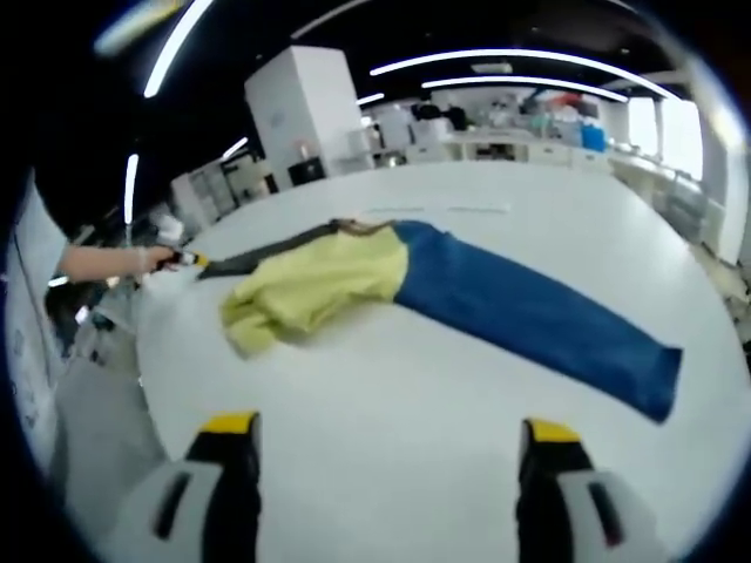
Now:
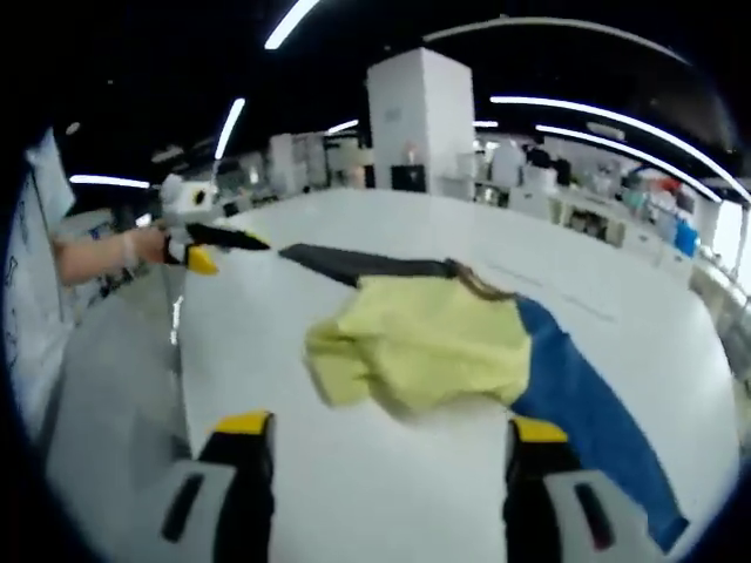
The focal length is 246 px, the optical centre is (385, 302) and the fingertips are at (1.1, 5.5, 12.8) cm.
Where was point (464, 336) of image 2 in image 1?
[341, 262]
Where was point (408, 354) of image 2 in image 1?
[294, 292]
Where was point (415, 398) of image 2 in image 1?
[304, 321]
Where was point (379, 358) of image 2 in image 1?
[270, 304]
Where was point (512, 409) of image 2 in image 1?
[397, 303]
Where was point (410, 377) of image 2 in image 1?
[296, 307]
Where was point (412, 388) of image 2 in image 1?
[299, 314]
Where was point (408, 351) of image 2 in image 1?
[294, 290]
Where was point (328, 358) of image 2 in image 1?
[237, 324]
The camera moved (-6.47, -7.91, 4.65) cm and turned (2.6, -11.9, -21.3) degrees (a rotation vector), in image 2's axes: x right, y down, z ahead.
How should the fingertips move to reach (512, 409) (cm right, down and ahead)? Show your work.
Same point in image 1: (397, 303)
Lens distortion: too large to triangulate
Estimated depth ~ 20.4 cm
Right of the camera ~ 12.5 cm
Down from the camera ~ 10.6 cm
Offset = (right, down, depth) - fingertips = (12.5, 10.6, 20.4) - (1.1, 5.5, 12.8) = (11.4, 5.1, 7.6) cm
Between the fingers? no
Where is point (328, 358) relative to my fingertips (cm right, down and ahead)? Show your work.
Same point in image 1: (237, 324)
Lens distortion: too large to triangulate
Estimated depth ~ 24.6 cm
Right of the camera ~ -5.9 cm
Down from the camera ~ 5.8 cm
Offset = (right, down, depth) - fingertips = (-5.9, 5.8, 24.6) - (1.1, 5.5, 12.8) = (-7.0, 0.3, 11.8) cm
Between the fingers? no
